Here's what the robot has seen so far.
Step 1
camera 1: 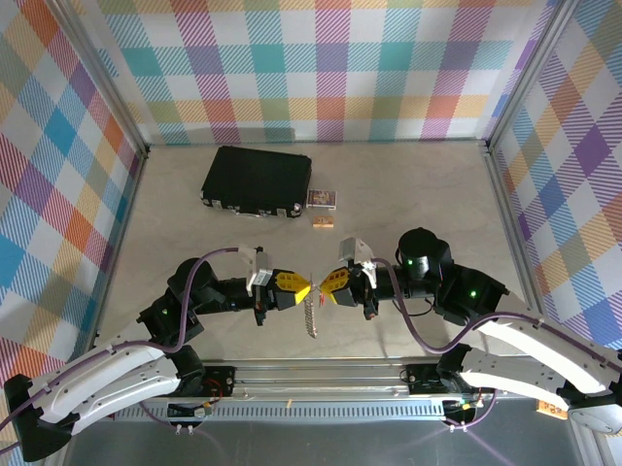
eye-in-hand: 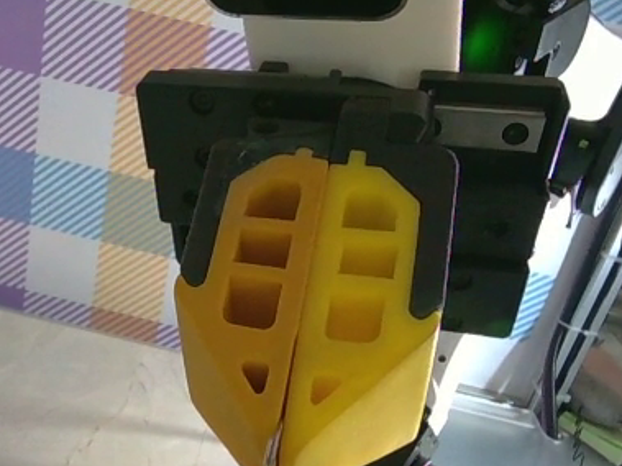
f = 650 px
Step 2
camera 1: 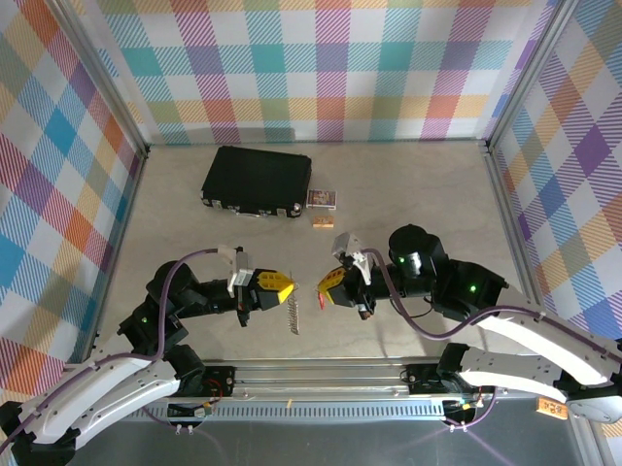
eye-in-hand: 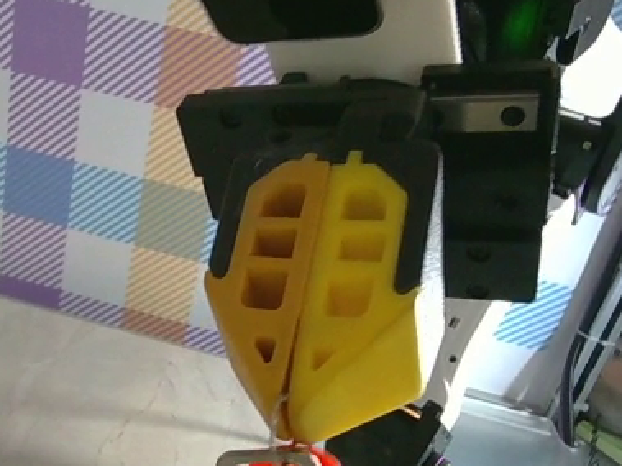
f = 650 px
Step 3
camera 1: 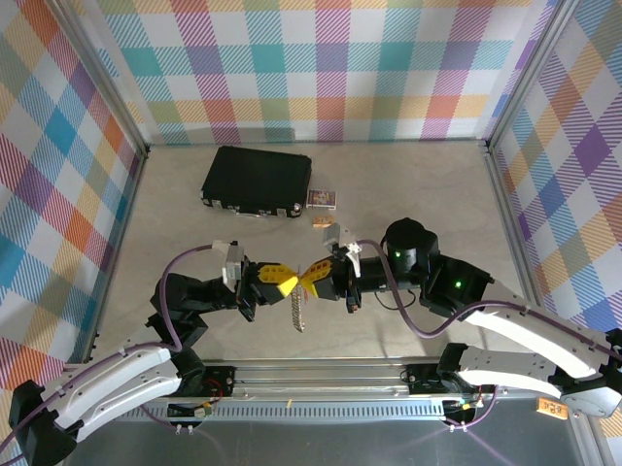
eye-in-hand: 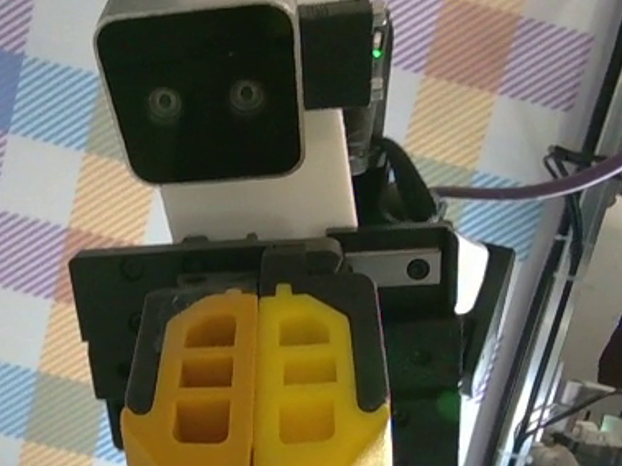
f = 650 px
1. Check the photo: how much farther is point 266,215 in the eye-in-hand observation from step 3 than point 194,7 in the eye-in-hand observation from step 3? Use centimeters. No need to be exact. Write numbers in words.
Five centimetres.
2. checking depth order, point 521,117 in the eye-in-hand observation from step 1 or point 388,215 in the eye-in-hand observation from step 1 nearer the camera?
Point 388,215 in the eye-in-hand observation from step 1.
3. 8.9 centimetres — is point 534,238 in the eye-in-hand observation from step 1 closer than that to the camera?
No.
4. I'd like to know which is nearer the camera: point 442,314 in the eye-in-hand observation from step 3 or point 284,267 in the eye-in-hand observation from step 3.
Point 284,267 in the eye-in-hand observation from step 3.
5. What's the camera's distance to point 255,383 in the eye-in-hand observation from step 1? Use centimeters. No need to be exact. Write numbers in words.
Eleven centimetres.
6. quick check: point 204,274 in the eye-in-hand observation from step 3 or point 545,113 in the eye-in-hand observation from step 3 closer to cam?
Point 204,274 in the eye-in-hand observation from step 3.
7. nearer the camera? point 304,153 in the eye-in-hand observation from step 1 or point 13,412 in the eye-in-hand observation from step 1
Point 304,153 in the eye-in-hand observation from step 1.
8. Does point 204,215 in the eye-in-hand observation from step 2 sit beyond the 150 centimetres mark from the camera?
No.
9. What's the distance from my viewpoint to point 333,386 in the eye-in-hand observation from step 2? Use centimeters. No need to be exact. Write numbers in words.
Thirteen centimetres.
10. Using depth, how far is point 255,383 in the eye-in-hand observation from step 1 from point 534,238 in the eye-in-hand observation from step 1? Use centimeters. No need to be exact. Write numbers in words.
Nine centimetres.
